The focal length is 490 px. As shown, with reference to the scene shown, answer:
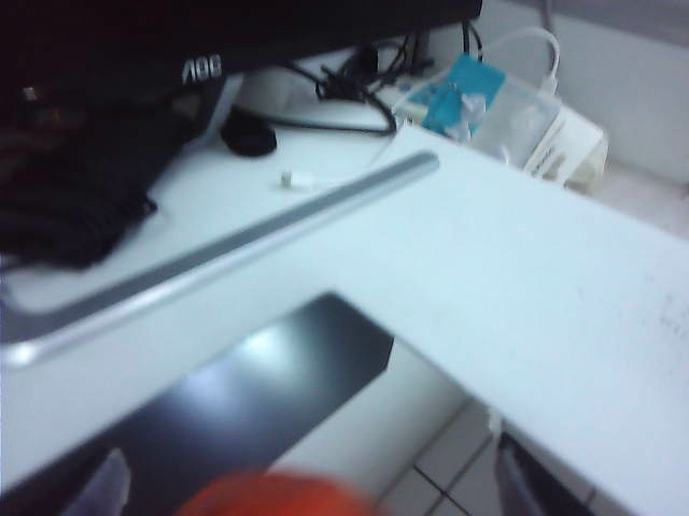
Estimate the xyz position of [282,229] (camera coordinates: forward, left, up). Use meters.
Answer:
(0.293, 0.043, 0.018)

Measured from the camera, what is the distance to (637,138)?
53.1 cm

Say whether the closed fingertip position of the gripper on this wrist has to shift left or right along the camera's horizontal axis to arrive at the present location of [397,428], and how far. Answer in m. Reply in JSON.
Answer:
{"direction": "right", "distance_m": 0.028}

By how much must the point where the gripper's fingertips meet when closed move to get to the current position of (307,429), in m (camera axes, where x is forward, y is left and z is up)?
(0.103, 0.009, -0.031)

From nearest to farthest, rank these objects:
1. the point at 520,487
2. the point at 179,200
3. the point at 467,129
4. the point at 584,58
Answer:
the point at 520,487, the point at 179,200, the point at 467,129, the point at 584,58

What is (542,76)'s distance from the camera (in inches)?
22.47

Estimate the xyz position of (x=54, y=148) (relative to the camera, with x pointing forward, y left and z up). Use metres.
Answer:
(0.282, 0.172, 0.064)

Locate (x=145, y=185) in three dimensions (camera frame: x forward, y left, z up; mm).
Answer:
(295, 125, 45)

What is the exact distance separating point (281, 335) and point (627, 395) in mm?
165

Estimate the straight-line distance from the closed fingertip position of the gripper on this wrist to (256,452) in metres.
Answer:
0.104

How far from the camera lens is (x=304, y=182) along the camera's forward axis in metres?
0.338

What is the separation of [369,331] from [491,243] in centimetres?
11.8

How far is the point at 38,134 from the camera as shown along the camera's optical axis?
297 mm

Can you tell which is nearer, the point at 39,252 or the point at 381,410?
the point at 381,410

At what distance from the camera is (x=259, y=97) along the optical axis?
1.490ft

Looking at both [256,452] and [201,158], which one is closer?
[256,452]

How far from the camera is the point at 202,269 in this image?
26.1cm

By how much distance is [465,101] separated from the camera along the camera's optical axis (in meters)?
0.479

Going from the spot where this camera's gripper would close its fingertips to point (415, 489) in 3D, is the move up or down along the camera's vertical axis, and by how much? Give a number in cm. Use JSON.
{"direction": "down", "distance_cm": 4.9}

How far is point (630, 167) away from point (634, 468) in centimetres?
44.0

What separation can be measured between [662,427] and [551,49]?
1.527 feet

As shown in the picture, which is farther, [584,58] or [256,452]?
[584,58]

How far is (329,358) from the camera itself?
22.7cm

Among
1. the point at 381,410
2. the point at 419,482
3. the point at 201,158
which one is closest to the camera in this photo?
the point at 419,482

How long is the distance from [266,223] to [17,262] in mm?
130

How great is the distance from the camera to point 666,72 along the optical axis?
0.489 meters
